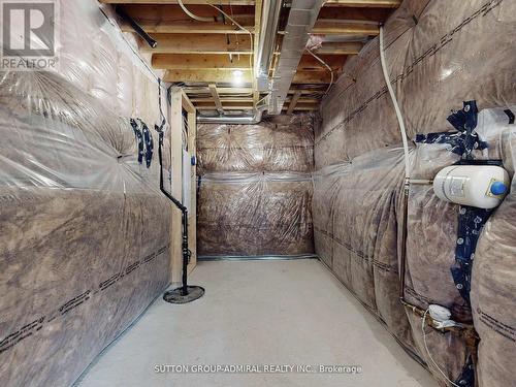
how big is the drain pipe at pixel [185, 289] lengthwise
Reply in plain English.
1.9 metres.
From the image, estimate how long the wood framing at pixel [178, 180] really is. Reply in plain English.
I'd guess 2.3 metres.
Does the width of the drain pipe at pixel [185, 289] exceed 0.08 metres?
No
